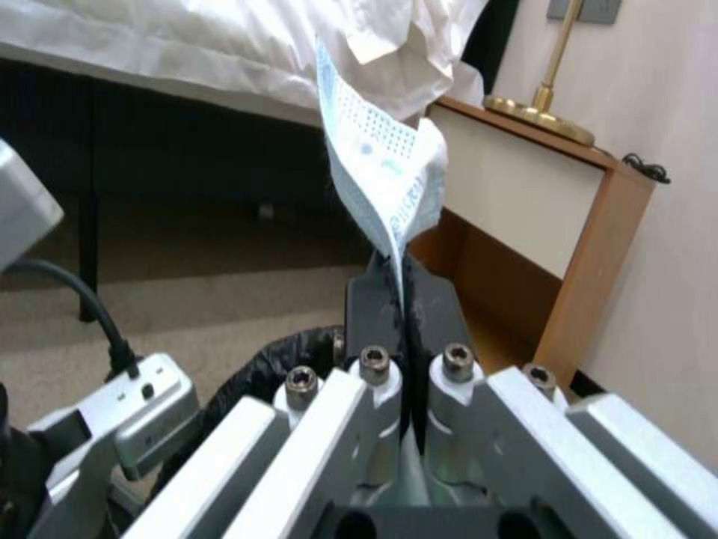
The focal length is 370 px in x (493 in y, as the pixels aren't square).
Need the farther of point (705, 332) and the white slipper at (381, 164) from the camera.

point (705, 332)

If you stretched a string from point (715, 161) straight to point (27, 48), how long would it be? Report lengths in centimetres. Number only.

117.5

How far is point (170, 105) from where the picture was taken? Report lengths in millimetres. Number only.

596

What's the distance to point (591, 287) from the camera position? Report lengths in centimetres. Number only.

69.9

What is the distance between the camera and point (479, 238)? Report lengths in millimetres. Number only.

1083

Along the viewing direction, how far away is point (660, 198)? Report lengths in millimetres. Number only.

819

